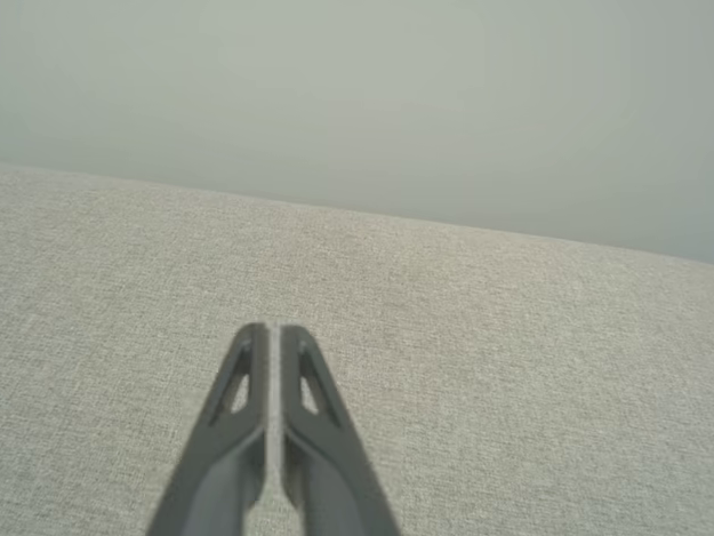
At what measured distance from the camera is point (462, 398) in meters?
0.300

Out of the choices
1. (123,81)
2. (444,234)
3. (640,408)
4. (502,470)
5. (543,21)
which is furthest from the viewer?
(123,81)

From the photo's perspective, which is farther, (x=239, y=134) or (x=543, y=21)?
(x=239, y=134)

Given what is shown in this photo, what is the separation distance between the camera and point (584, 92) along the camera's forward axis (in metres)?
0.603

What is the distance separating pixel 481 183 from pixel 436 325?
357 mm

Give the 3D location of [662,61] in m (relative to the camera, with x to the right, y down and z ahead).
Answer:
(0.281, -0.193, 0.582)

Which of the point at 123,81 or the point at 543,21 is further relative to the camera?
the point at 123,81

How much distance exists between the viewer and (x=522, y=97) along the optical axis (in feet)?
1.997

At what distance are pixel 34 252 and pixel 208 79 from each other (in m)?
0.347

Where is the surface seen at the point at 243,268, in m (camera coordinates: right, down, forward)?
(-0.073, 0.000, 0.359)

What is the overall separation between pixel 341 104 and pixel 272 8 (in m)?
0.121

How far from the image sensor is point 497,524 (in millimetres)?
246

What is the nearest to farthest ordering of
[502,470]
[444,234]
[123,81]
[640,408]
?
1. [502,470]
2. [640,408]
3. [444,234]
4. [123,81]

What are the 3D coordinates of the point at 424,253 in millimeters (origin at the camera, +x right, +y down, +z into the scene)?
(47, -10, 423)

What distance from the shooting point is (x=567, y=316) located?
0.383 meters

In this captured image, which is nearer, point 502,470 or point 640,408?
point 502,470

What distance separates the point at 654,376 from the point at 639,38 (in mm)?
365

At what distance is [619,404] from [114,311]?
27.8 centimetres

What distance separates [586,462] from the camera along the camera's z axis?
0.284 m

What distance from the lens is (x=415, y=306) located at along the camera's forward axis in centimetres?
35.9

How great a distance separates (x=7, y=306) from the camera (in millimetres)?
287

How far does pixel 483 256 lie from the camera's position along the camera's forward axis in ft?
1.427

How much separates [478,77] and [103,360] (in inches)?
18.78
